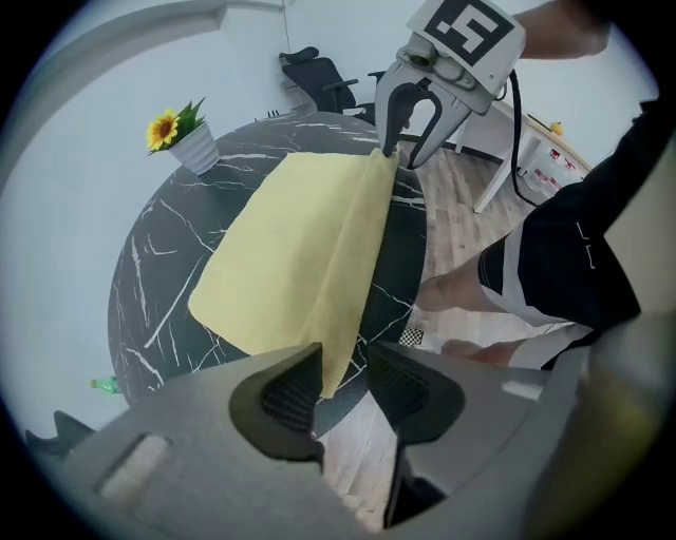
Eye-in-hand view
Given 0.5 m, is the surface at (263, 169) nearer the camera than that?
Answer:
yes
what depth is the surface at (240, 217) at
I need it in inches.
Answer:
approx. 7.3 in
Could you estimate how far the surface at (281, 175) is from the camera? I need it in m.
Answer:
approx. 0.210 m
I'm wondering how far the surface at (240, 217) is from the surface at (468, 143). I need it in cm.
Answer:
approx. 214.1 cm
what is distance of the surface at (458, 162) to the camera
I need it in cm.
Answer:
approx. 119.0 cm
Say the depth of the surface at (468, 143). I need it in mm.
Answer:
approx. 1152 mm
